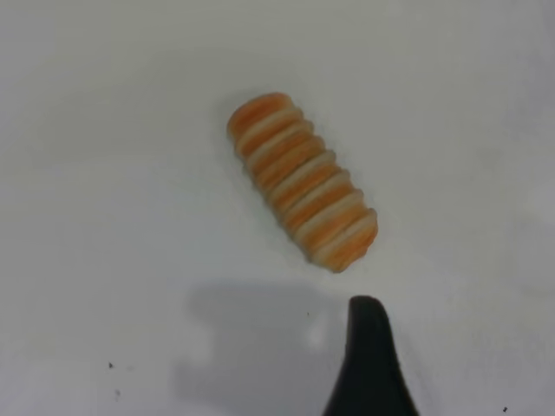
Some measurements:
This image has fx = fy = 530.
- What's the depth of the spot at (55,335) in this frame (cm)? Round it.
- 41cm
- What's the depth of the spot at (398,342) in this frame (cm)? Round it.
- 41cm
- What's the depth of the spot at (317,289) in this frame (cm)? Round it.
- 42cm
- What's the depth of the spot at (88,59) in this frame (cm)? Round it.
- 45cm
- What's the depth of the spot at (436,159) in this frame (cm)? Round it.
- 43cm
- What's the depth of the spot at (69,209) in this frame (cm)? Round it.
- 43cm
